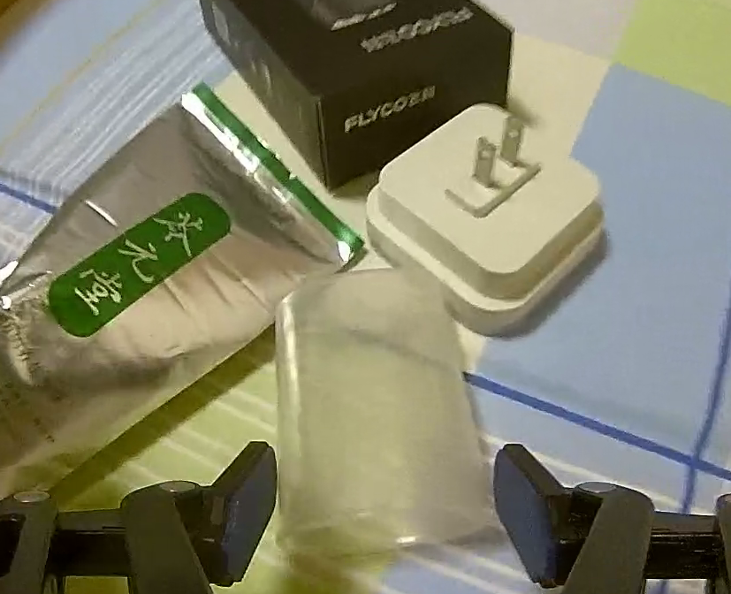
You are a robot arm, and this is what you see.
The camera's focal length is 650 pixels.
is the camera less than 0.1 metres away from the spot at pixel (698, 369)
No
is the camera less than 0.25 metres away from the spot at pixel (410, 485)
Yes
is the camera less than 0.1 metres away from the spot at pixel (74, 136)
No
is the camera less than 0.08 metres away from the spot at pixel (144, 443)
No
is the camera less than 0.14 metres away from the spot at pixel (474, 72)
No
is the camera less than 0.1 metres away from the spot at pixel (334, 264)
No
